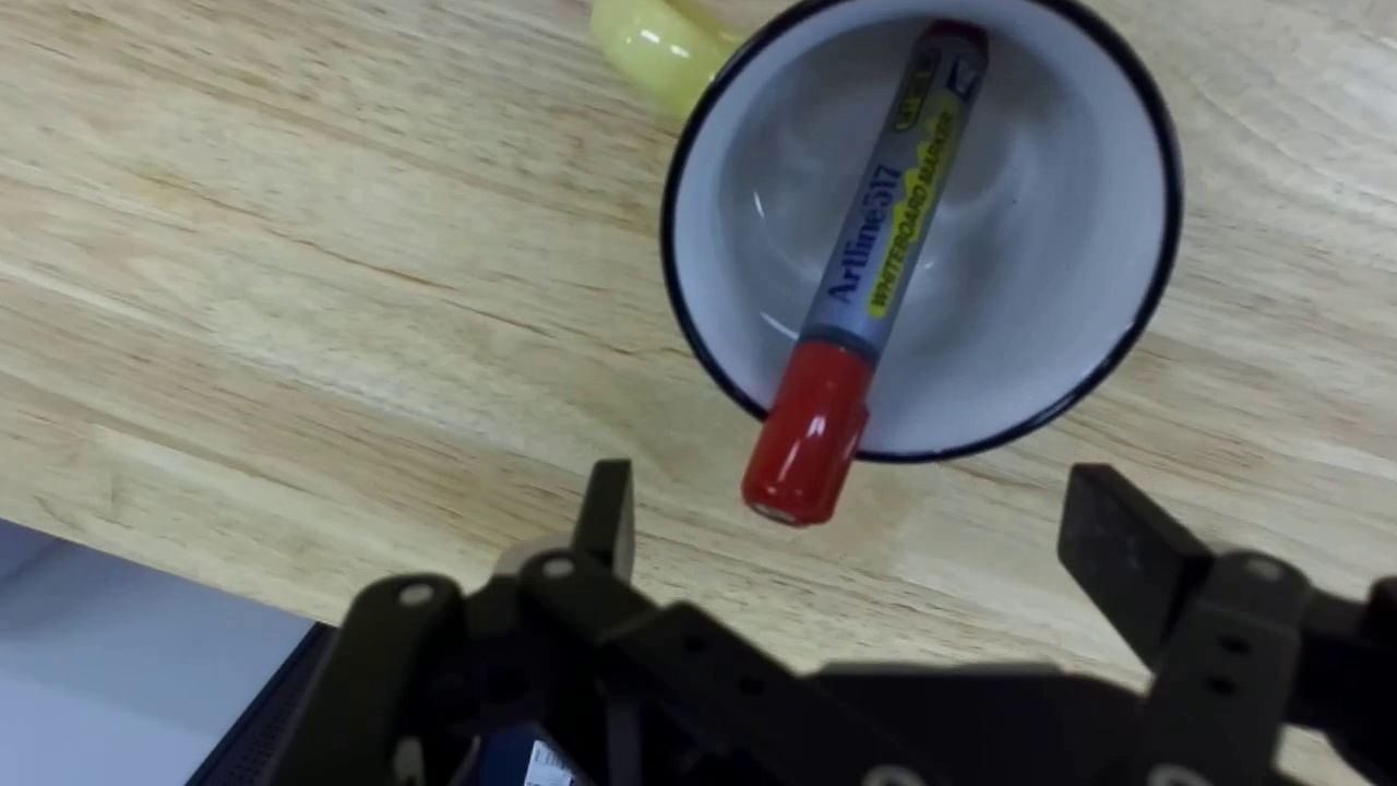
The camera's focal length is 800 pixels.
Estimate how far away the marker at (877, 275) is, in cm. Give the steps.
Actual size ≈ 1.8 cm
Edges: (830, 257), (907, 286)
Size in the image = sqrt((907 - 830)^2 + (286 - 257)^2) = 82 px
Distance from the camera = focal length * actual size / size in the image = 800 * 1.8 / 82 = 17.6 cm
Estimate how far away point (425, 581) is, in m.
0.110
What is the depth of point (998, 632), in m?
0.302
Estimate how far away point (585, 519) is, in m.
0.131
